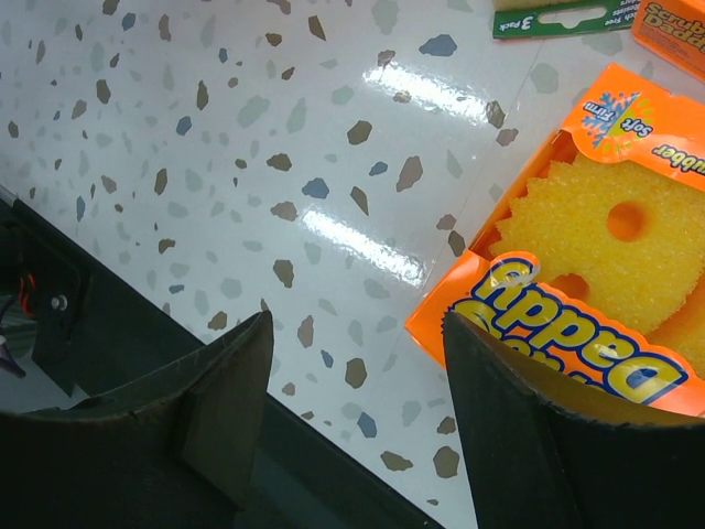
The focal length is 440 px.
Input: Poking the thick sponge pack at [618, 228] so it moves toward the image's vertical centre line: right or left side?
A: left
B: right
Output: B: right
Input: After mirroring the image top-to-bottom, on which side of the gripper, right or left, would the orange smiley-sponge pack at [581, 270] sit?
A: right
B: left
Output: A: right
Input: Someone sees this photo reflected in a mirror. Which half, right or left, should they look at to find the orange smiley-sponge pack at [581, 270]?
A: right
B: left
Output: B: left
